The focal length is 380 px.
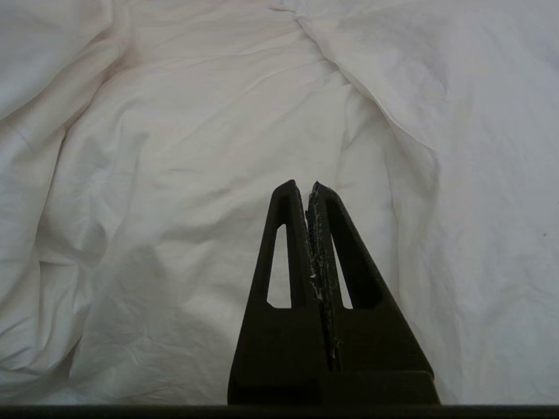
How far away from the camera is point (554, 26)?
33.2cm

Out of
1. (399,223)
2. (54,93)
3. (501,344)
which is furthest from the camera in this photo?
(54,93)

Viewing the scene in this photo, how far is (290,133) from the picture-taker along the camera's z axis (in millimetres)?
334

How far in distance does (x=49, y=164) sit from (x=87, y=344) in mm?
181

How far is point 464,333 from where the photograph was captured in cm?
26.0

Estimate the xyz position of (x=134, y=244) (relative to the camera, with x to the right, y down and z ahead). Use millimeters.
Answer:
(-117, 29, 302)

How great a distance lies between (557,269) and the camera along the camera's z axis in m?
0.256

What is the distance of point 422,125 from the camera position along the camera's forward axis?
0.980ft

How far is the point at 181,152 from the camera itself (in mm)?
327

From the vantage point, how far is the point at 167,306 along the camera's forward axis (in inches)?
12.29

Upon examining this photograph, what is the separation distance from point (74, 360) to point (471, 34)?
51.1cm

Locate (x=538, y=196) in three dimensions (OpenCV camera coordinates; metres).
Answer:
(0.188, -0.009, 0.269)

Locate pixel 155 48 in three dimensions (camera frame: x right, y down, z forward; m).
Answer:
(-0.189, -0.244, 0.567)

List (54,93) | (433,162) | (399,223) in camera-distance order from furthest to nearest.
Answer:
(54,93) > (399,223) > (433,162)

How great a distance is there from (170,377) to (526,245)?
0.316 meters

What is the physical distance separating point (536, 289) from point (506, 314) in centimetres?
2.7

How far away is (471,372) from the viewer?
254mm

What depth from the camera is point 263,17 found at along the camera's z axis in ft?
2.435

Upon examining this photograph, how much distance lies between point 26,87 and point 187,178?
0.161 meters

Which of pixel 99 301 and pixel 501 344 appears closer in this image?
pixel 501 344

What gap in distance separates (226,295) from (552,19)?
0.384 metres

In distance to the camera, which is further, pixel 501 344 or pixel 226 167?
pixel 226 167

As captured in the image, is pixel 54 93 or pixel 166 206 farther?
pixel 54 93
